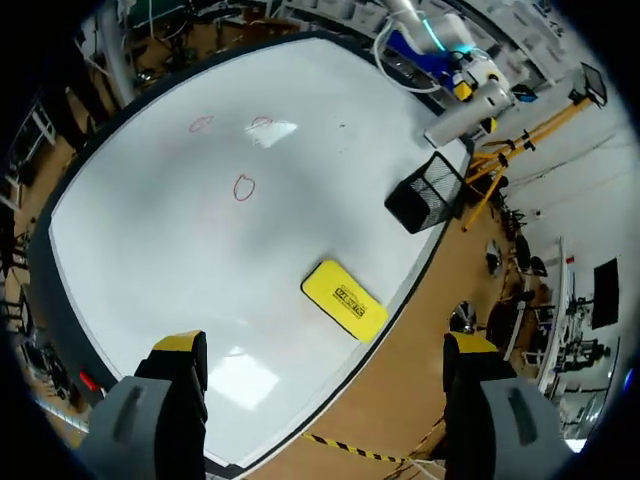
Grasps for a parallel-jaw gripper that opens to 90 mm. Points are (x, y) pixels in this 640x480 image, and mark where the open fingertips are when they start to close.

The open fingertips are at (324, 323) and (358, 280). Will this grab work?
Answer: Yes

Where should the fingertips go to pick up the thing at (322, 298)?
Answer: [[323, 324], [359, 281]]

